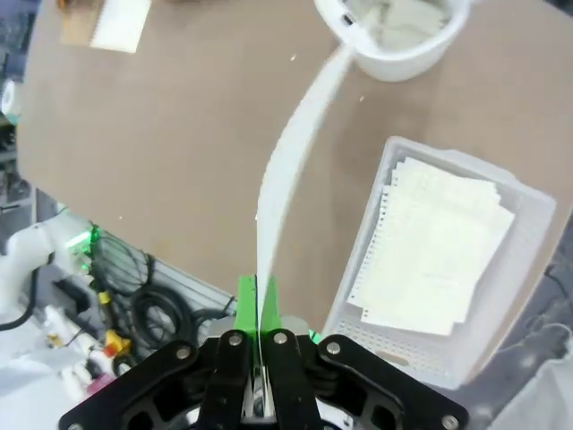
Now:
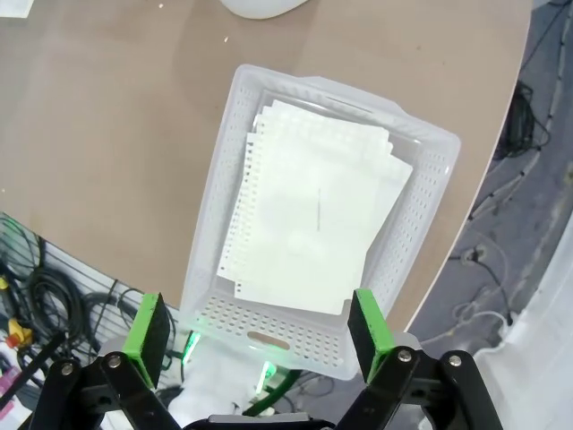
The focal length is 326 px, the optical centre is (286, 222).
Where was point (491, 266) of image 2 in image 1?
[561, 279]
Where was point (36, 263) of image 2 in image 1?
[143, 280]
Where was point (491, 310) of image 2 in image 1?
[559, 322]
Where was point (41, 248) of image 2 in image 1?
[150, 267]
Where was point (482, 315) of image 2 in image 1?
[550, 327]
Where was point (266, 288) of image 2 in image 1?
[389, 313]
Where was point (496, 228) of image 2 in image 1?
[567, 243]
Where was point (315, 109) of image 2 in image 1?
[439, 166]
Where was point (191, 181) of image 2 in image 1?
[329, 223]
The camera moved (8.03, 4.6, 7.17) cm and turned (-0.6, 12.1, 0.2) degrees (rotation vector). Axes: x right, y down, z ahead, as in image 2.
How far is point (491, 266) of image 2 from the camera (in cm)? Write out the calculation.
Same point in image 1: (561, 279)
Lens distortion: too large to triangulate
Depth by eye ≈ 123.5 cm
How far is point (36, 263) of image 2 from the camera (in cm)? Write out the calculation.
Same point in image 1: (143, 280)
Lens distortion: too large to triangulate
Depth by eye ≈ 63.9 cm
